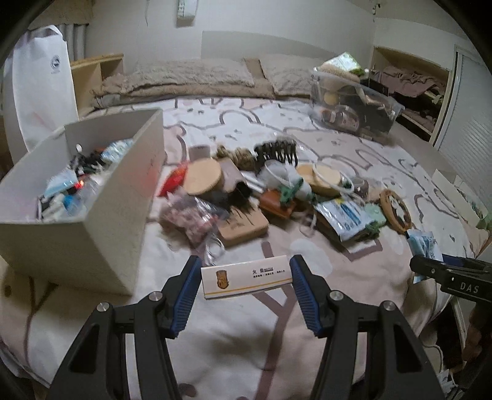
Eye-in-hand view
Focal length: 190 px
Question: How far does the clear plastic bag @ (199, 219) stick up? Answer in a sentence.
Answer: It stands 0.031 m high.

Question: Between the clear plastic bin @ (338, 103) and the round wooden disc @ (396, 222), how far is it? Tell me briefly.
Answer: About 0.505 m apart.

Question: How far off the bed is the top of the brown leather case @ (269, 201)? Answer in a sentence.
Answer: Its top is 0.021 m up.

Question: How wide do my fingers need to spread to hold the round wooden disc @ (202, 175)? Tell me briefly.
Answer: 0.060 m

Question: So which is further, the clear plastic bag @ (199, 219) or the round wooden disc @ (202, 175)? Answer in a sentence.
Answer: It's the round wooden disc.

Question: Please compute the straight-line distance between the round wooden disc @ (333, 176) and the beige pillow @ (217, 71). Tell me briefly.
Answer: 0.853 m or so.

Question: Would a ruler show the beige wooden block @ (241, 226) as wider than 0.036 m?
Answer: Yep.

